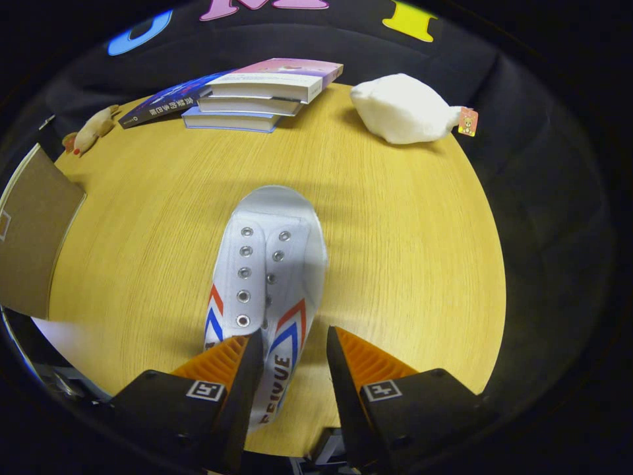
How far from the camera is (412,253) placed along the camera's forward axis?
8.16 inches

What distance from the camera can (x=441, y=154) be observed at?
0.998ft

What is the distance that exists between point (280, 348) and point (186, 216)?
0.615ft

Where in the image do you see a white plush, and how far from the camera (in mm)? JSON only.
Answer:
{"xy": [403, 108], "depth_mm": 227}

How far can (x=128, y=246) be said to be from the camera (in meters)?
0.186

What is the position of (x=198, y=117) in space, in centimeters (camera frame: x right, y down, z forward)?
(-18.8, -23.1, 26.6)

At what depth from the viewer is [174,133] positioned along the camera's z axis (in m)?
0.285

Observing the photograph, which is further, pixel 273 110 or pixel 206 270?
pixel 273 110

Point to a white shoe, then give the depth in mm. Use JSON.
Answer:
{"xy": [268, 277], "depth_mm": 147}

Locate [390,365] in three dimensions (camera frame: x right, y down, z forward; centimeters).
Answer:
(3.9, 7.4, 8.7)

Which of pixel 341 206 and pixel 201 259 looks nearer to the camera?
pixel 201 259

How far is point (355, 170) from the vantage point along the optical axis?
0.854ft

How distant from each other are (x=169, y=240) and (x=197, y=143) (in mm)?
192

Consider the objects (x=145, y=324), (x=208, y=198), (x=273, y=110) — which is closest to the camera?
(x=145, y=324)

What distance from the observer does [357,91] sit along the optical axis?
249 mm

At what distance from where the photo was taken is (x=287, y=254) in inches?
6.20

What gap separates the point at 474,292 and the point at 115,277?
1.356ft

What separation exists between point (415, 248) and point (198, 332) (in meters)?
0.232

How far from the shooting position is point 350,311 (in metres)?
0.174
